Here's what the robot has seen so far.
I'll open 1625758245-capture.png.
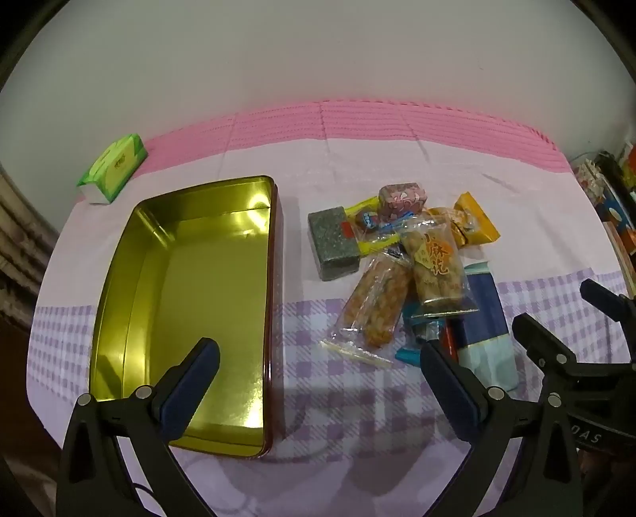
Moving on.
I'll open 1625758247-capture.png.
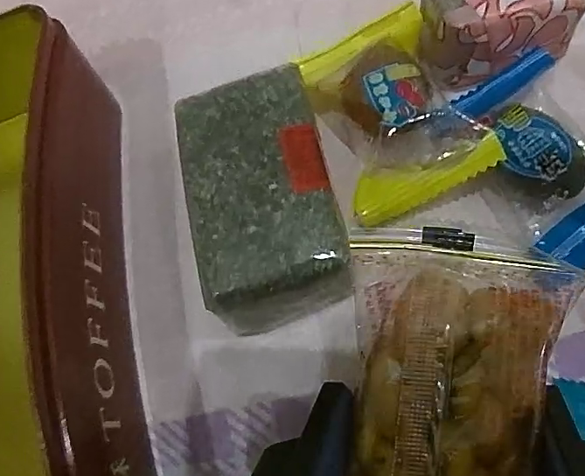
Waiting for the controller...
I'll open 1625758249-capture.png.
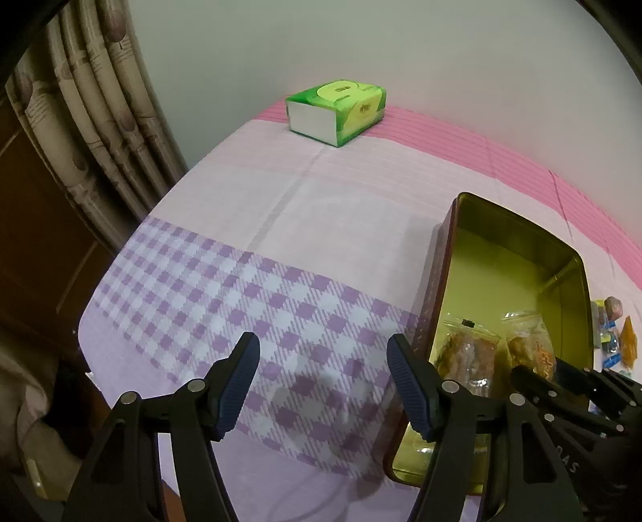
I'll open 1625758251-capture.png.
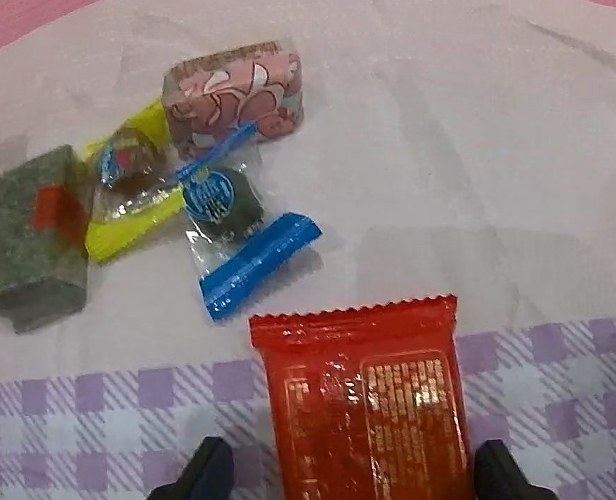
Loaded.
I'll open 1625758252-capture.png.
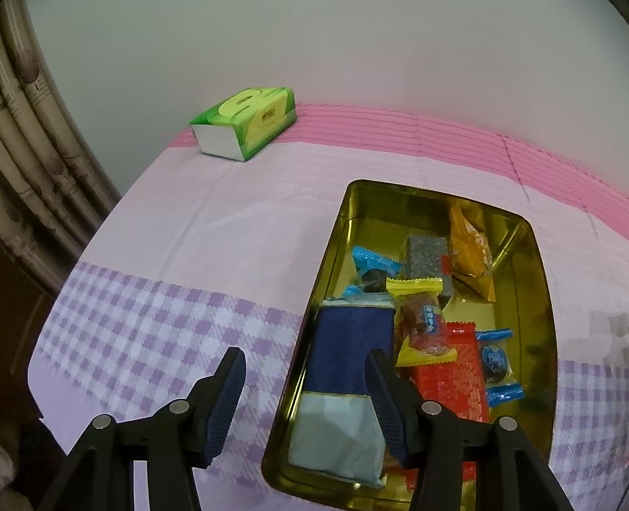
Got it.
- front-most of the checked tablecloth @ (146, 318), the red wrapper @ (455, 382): The red wrapper
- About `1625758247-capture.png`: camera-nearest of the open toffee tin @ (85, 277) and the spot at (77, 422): The spot at (77, 422)
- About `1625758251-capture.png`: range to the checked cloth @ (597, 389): 5 in
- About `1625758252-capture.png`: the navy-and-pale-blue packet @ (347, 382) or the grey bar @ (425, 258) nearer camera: The navy-and-pale-blue packet
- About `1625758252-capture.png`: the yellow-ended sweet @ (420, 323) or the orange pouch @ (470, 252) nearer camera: The yellow-ended sweet
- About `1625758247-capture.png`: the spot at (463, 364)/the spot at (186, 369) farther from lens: The spot at (186, 369)
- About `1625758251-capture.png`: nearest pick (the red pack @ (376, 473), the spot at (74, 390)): The red pack @ (376, 473)
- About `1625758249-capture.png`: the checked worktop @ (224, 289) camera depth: 8 in
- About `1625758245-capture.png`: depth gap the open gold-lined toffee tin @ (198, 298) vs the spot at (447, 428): 3 in
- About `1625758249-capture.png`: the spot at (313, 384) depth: 7 in
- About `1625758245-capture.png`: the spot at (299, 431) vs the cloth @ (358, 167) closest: The spot at (299, 431)
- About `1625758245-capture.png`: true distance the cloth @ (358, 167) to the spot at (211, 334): 10 in
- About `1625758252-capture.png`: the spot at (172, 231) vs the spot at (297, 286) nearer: The spot at (297, 286)
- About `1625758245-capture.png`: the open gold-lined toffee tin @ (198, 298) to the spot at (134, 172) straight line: 14 in
